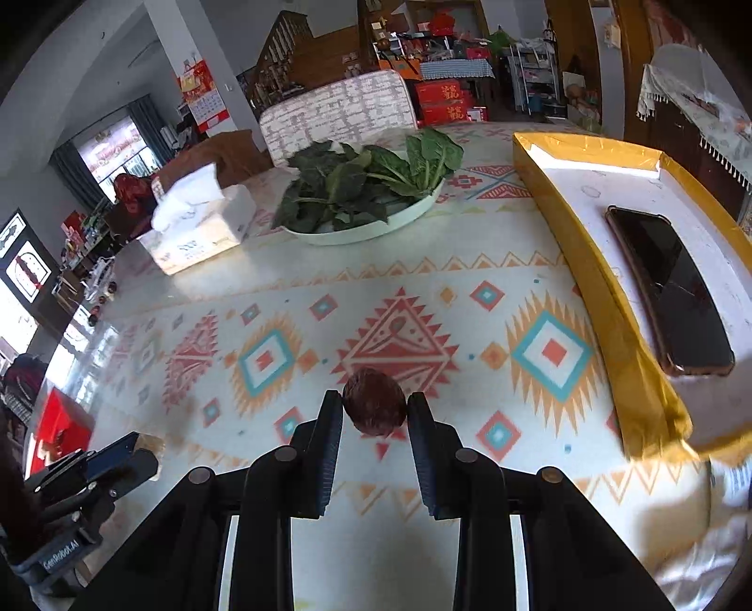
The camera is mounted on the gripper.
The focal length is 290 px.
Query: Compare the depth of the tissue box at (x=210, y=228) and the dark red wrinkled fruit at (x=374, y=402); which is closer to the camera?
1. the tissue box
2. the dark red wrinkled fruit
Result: 2
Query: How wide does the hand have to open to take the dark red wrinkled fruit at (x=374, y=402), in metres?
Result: 0.024 m
